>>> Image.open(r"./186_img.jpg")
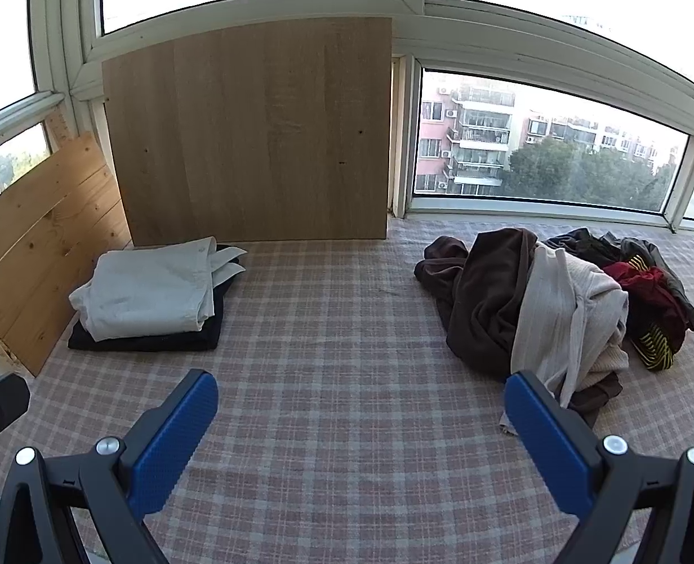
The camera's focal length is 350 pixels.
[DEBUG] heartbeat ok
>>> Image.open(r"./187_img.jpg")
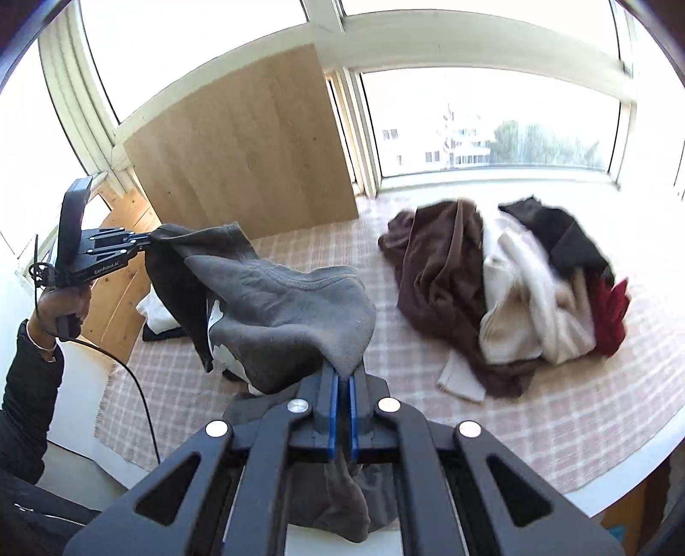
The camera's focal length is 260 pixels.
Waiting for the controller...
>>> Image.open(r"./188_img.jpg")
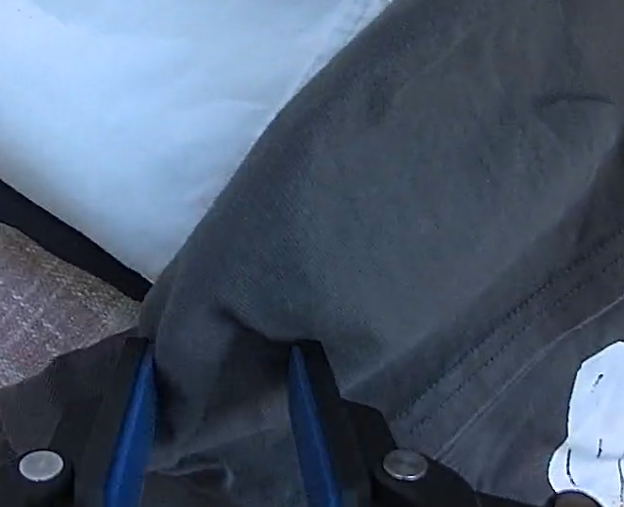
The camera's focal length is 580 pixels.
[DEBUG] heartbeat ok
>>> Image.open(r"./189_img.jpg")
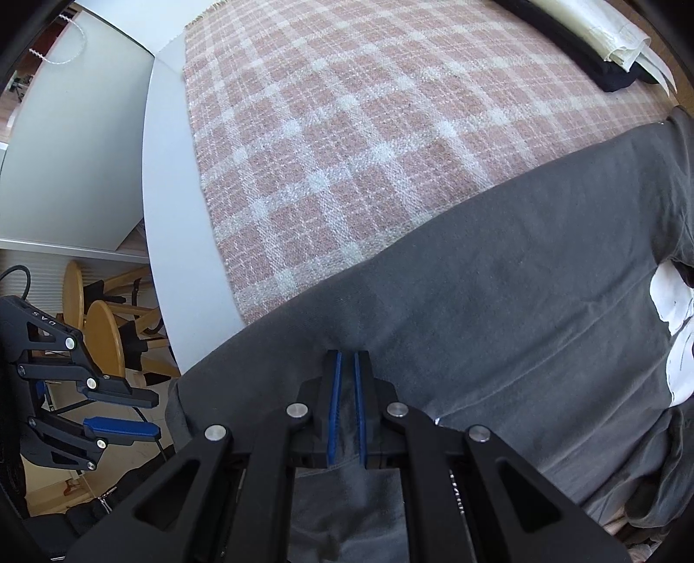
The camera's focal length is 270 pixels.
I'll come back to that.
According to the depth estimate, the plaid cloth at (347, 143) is 0.175 meters from the camera.
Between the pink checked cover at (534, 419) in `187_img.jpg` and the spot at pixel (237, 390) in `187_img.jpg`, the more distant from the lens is the spot at pixel (237, 390) in `187_img.jpg`.
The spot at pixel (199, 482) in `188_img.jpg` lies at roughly 0.146 meters from the camera.
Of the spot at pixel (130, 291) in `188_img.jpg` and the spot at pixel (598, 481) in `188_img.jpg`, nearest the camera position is the spot at pixel (130, 291) in `188_img.jpg`.
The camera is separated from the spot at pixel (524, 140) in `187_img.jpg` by 0.548 meters.
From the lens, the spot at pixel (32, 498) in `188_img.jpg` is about 0.067 meters away.
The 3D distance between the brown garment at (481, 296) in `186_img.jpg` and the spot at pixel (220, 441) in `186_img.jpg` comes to 0.372 meters.
